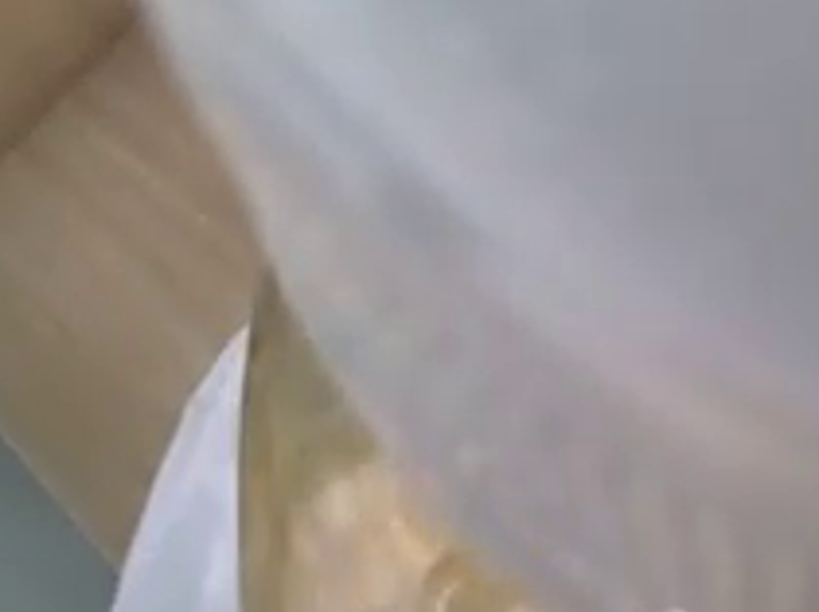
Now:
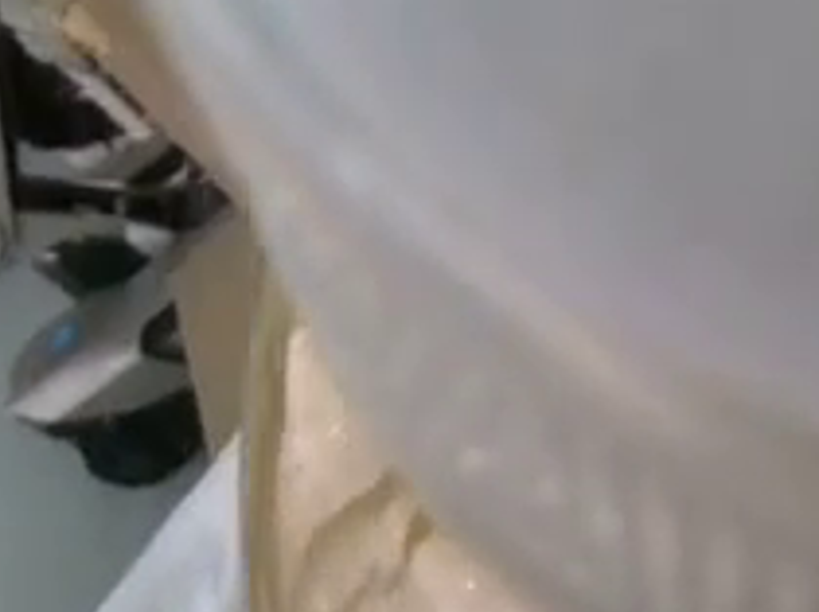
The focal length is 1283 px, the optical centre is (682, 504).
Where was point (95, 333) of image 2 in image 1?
out of view
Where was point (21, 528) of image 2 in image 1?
out of view
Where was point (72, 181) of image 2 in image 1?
out of view
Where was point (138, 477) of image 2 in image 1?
out of view
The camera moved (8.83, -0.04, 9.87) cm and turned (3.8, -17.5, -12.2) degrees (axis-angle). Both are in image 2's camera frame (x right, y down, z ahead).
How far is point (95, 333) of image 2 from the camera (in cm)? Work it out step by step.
Same point in image 1: out of view, so can't triangulate
Depth by eye ~ 167.3 cm
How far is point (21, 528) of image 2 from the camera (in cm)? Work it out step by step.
Same point in image 1: out of view, so can't triangulate
Depth by eye ~ 199.7 cm
